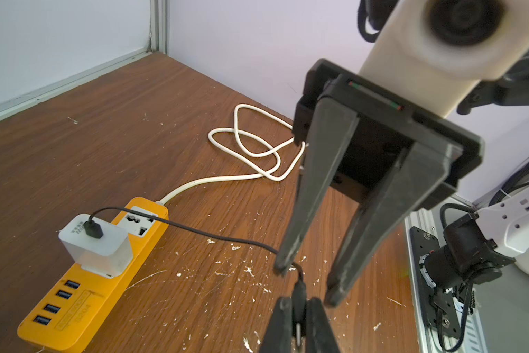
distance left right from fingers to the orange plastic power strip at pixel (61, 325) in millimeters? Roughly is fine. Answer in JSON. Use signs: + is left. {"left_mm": 216}
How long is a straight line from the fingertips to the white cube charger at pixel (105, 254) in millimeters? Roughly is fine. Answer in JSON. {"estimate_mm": 219}
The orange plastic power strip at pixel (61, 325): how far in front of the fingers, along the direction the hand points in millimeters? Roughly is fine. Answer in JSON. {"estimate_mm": 67}
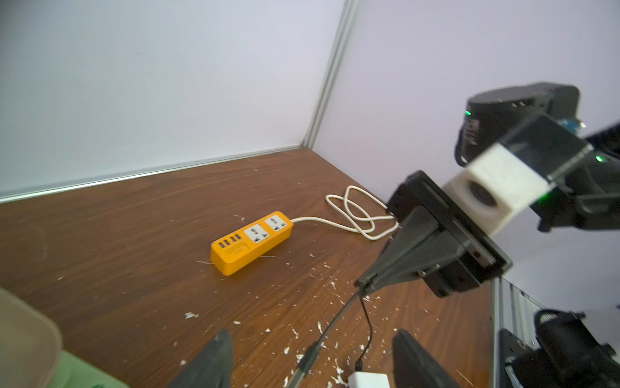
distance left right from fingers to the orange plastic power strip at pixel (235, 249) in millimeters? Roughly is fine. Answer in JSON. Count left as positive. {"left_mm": 120}
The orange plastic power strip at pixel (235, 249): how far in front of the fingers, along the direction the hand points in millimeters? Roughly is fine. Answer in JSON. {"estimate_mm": 224}
